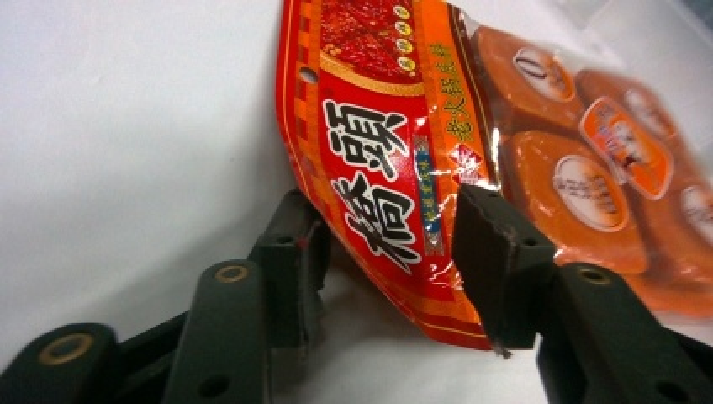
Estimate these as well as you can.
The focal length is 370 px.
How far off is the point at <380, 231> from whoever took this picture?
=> 115 millimeters
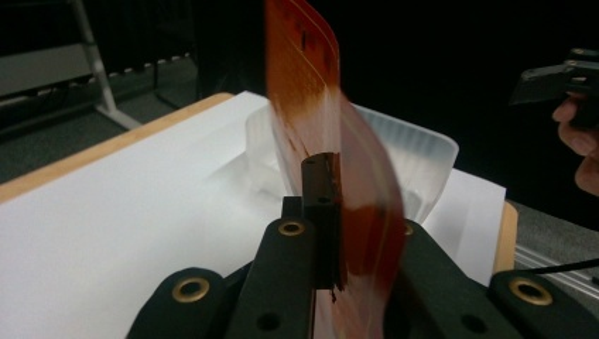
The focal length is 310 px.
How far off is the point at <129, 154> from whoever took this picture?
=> 448 millimeters
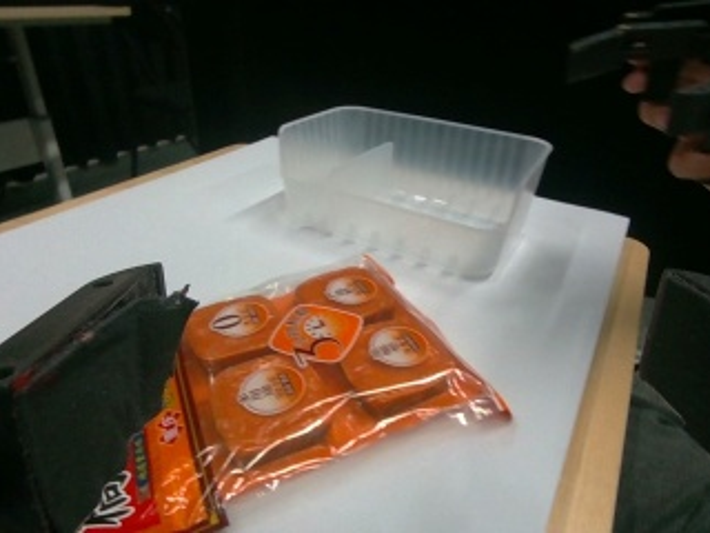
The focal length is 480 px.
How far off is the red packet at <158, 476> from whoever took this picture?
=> 228 millimeters
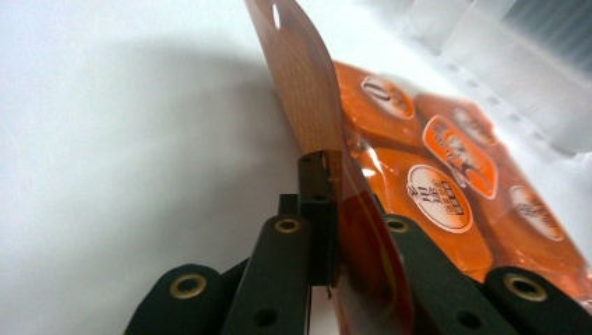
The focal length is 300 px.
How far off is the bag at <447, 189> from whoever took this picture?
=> 160 millimeters
